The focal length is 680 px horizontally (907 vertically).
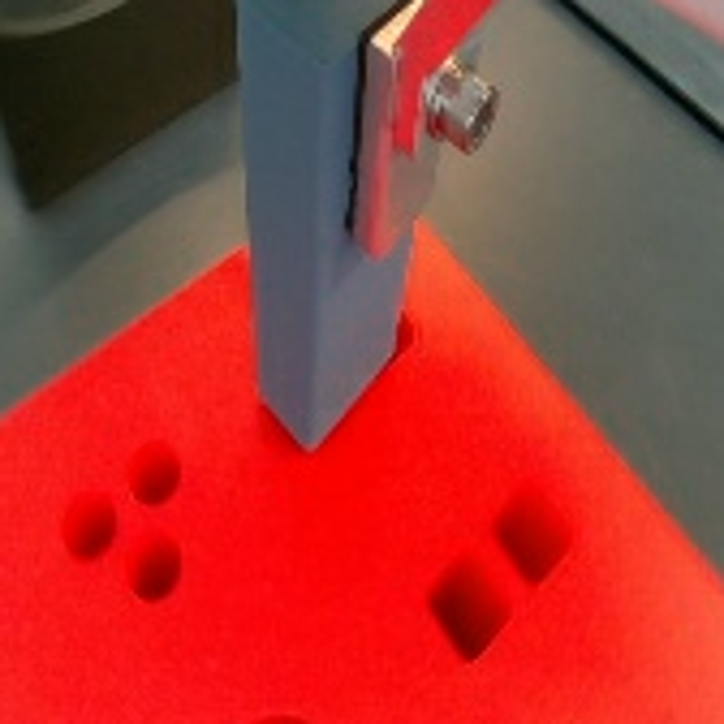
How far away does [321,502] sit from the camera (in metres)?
0.189

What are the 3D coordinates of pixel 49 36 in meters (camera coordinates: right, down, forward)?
(-0.119, -0.093, 0.243)

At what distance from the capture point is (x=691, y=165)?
1.103 feet

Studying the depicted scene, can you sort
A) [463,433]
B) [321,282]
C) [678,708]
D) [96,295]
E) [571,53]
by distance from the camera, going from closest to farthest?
[321,282]
[678,708]
[463,433]
[96,295]
[571,53]

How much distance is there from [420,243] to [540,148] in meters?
0.128

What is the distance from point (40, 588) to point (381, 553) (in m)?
0.089

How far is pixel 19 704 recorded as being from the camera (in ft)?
0.518

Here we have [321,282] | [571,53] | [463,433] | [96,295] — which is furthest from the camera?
[571,53]

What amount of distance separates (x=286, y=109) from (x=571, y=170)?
9.12 inches

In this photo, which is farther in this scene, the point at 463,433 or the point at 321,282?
the point at 463,433

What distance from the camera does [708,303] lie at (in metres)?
0.300

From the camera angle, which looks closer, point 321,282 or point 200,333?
point 321,282

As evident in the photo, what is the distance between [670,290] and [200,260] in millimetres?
202

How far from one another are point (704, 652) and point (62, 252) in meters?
0.249

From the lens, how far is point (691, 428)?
27.3cm

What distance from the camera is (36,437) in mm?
186

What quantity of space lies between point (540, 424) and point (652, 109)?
0.204 meters

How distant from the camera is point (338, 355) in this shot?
177 mm

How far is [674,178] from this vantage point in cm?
33.1

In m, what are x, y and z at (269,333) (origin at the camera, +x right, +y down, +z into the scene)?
(-0.025, -0.006, 0.178)

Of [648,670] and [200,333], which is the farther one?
[200,333]

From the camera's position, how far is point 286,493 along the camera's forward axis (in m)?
0.189

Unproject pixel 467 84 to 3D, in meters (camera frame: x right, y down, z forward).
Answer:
(0.018, -0.035, 0.115)
